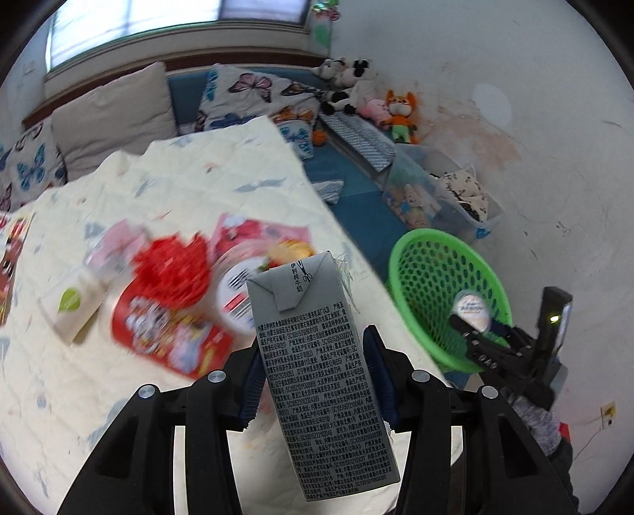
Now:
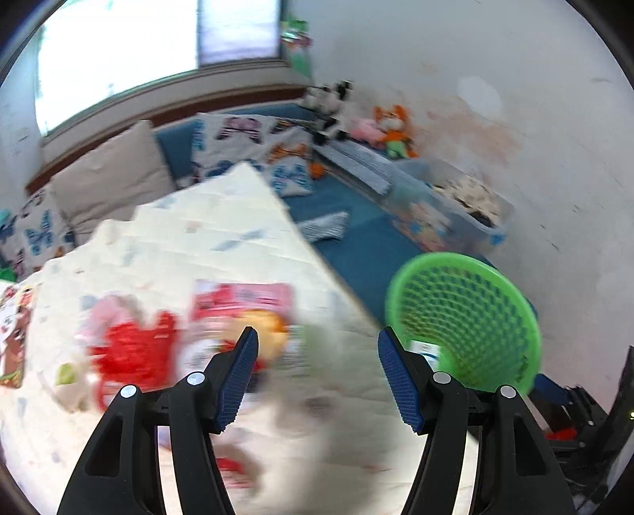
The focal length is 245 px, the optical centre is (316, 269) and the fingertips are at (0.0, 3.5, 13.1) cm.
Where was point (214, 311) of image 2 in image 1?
[242, 242]
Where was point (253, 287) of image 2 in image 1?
[277, 226]
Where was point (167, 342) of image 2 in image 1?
[204, 261]
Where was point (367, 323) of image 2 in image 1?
[372, 273]
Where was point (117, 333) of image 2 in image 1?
[155, 246]
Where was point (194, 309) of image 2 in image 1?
[221, 240]
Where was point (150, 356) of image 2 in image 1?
[194, 271]
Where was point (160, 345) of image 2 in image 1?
[199, 261]
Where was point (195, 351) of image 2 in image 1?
[228, 276]
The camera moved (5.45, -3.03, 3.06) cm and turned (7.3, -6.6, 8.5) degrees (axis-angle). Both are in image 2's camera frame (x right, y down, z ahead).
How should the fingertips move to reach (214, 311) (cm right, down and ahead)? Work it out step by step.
Match in image 1: (242, 242)
Lens distortion: too large to triangulate
Depth by eye ≈ 24.9 cm
Right of the camera ≈ -11.2 cm
Down from the camera ≈ 4.6 cm
From the fingertips = (right, down, depth) - fingertips = (-11.2, 4.6, 24.9) - (0.0, 3.5, 13.1) = (-11.2, 1.1, 11.8) cm
Between the fingers? no
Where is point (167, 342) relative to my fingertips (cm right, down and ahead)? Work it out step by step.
Match in image 1: (204, 261)
Lens distortion: too large to triangulate
Depth by eye ≈ 16.3 cm
Right of the camera ≈ -11.9 cm
Down from the camera ≈ 5.8 cm
From the fingertips = (right, down, depth) - fingertips = (-11.9, 5.8, 16.3) - (0.0, 3.5, 13.1) = (-11.9, 2.3, 3.2) cm
Between the fingers? no
